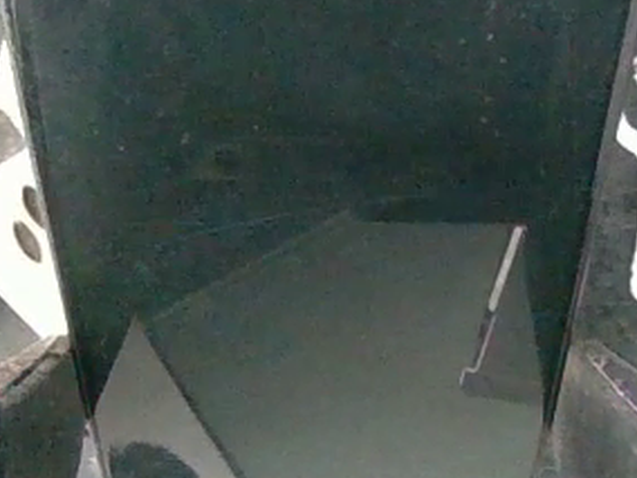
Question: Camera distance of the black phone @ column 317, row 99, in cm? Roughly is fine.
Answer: 12 cm

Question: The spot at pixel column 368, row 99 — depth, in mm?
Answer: 115 mm

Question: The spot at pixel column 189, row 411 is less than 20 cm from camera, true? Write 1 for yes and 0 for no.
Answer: 1

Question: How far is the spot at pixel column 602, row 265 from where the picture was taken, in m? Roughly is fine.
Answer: 0.19 m

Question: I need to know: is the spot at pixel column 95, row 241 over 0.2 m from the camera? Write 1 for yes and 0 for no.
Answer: 0

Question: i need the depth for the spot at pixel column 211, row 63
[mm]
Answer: 113 mm

